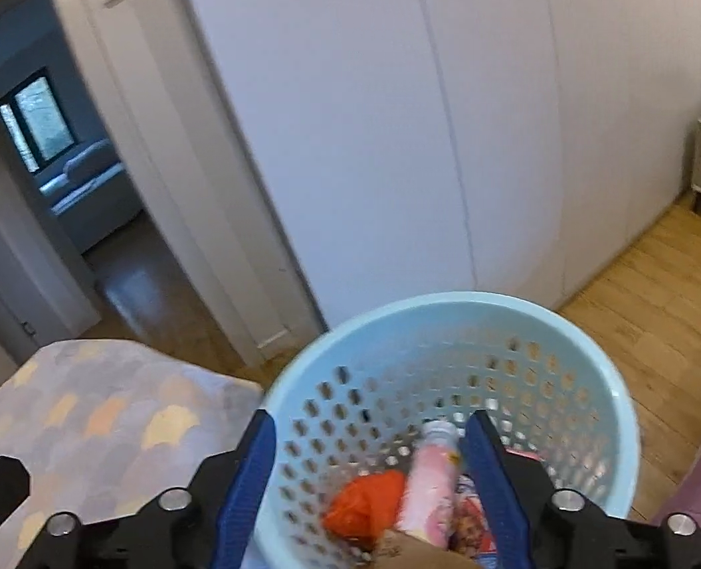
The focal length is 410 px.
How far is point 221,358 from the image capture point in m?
1.601

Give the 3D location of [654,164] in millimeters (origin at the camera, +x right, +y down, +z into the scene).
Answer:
(1120, -483, 1175)

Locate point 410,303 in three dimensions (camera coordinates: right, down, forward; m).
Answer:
(0.051, 0.016, 0.347)

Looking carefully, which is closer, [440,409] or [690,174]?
[440,409]

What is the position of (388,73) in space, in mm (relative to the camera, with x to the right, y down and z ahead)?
(55, -335, 586)

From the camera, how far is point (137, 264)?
8.865 ft

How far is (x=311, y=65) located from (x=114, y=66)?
0.675 meters

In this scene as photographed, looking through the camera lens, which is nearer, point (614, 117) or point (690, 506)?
point (690, 506)

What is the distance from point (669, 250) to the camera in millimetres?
1240

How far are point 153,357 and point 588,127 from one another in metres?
1.092

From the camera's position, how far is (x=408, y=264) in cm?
77.0

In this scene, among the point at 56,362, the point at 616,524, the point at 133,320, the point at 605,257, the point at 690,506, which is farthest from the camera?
the point at 133,320

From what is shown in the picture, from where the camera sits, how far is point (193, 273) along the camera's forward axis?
1.169 m

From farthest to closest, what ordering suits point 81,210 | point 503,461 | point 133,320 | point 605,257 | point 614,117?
point 81,210, point 133,320, point 605,257, point 614,117, point 503,461

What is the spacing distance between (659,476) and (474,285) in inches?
26.44

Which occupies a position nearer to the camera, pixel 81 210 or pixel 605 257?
pixel 605 257

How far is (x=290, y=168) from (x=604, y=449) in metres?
0.510

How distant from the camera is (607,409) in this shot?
0.222m

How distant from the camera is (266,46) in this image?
474 mm

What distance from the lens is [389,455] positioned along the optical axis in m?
0.405

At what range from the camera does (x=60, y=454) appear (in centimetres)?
30.7

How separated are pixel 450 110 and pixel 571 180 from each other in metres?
0.487

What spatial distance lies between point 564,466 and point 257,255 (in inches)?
43.26
